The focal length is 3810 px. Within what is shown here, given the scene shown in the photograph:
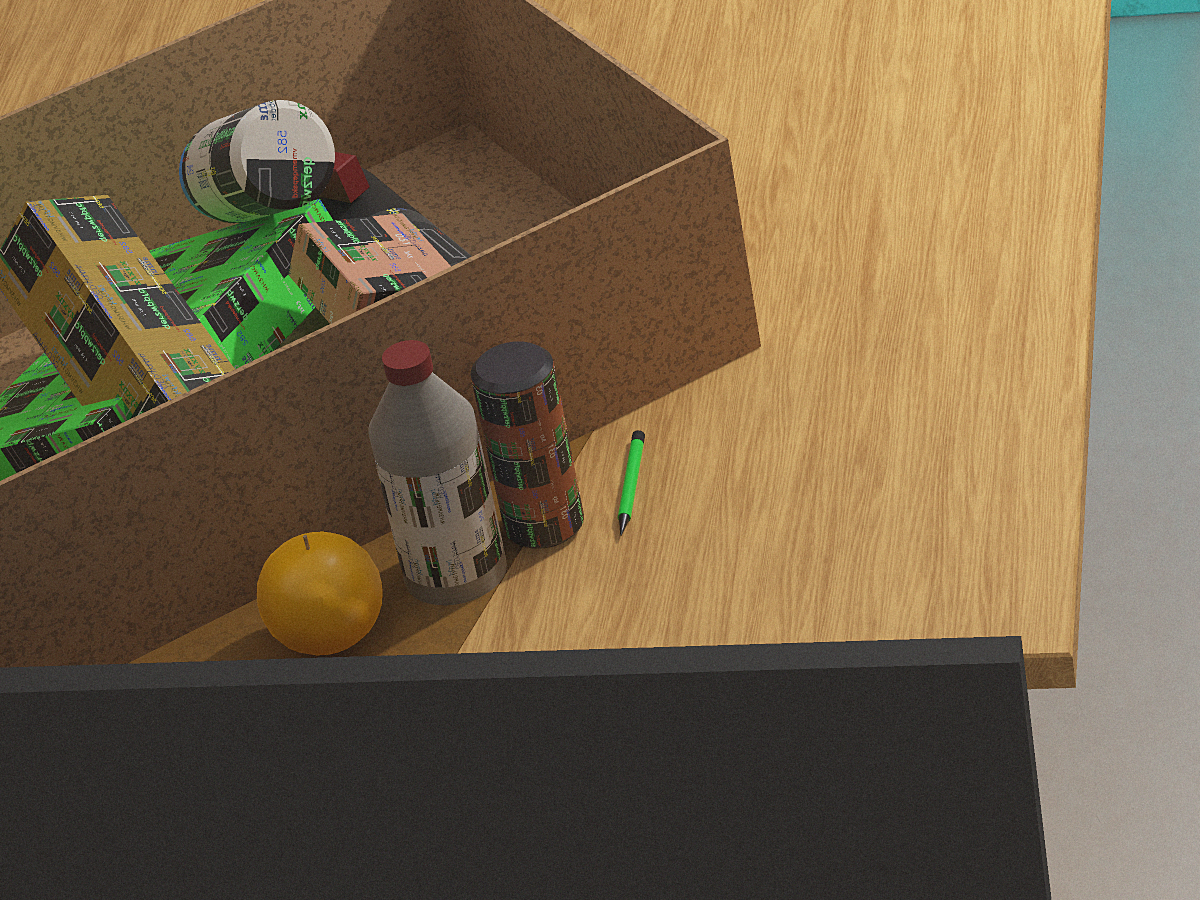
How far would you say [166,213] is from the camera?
2.786 meters

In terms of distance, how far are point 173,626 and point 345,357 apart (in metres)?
0.207

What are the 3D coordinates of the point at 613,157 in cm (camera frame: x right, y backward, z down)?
(0.9, -268.0, -20.6)

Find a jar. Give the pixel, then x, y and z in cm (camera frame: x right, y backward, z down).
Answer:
[257, 162], at (-22.7, -252.6, -19.1)

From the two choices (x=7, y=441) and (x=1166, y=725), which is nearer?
(x=7, y=441)

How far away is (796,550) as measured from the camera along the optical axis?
2.431 meters

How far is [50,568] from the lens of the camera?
93.53 inches

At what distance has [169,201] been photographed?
9.130ft

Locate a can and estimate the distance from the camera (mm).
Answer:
(527, 444), 2415 mm

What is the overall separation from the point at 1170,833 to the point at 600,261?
929 mm

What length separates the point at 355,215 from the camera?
8.710 feet

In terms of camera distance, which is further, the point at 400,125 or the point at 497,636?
the point at 400,125

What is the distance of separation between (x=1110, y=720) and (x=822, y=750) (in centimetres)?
141.6

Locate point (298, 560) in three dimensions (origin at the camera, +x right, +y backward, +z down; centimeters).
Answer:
(-18.9, -238.2, 6.9)

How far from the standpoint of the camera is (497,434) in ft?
7.924

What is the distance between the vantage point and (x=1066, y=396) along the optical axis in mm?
2515

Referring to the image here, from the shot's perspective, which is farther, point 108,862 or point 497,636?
point 497,636

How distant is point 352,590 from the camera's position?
2.378 meters

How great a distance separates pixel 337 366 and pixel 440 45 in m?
0.495
